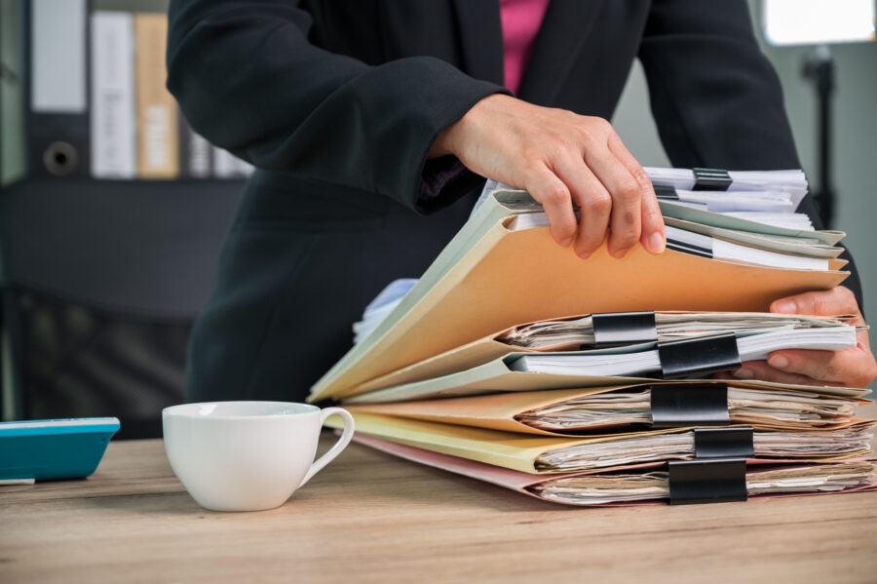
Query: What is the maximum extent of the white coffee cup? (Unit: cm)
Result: 11.1cm
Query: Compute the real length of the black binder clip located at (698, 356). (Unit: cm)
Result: 4.9cm
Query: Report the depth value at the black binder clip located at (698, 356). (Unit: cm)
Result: 78.5cm
